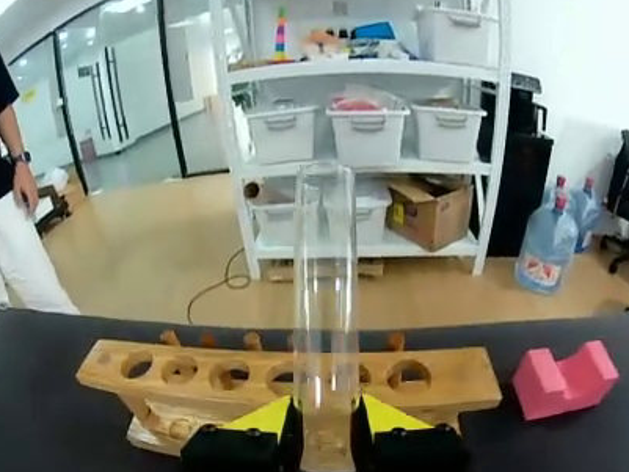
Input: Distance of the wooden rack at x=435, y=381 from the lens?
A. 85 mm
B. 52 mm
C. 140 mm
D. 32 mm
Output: C
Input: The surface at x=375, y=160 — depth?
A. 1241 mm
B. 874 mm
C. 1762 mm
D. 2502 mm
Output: A
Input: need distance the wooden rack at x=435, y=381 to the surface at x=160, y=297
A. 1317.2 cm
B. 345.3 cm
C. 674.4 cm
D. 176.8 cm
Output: D
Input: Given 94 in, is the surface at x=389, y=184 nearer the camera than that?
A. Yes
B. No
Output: A
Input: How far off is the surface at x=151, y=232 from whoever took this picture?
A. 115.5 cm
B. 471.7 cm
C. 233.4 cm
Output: C
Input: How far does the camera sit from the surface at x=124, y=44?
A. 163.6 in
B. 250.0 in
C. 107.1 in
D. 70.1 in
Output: C
